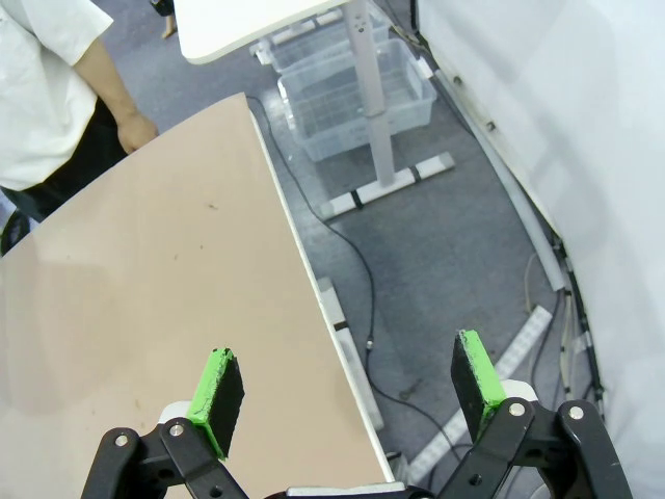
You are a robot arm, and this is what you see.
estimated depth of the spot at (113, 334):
369 mm
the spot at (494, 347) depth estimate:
1097 mm
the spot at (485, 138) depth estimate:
1294 mm
